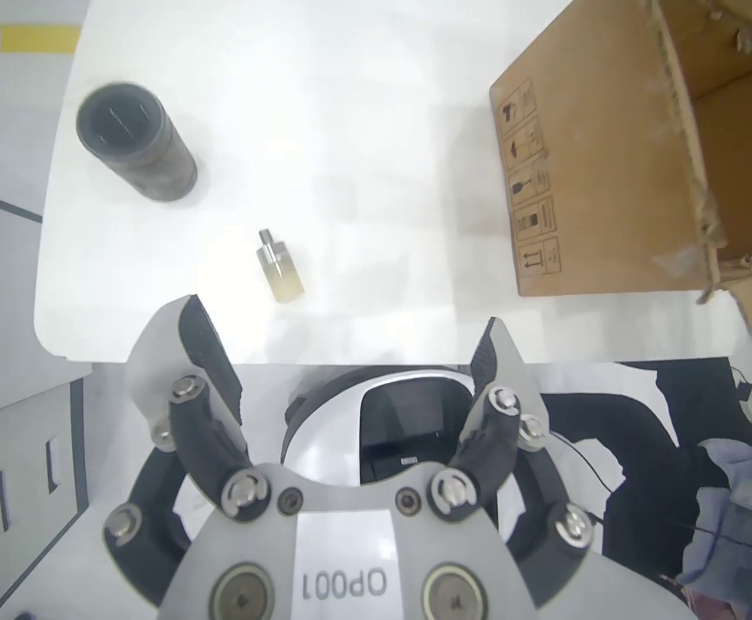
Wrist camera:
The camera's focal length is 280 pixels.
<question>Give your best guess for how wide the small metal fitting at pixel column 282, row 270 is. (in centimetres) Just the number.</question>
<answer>2.4</answer>
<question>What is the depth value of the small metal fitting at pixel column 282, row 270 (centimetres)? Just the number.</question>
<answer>22.9</answer>
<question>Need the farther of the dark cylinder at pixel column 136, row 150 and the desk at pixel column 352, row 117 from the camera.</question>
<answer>desk</answer>
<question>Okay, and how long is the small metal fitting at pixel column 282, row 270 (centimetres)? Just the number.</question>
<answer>6.2</answer>
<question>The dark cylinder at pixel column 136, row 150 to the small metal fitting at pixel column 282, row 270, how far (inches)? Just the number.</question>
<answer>4.6</answer>
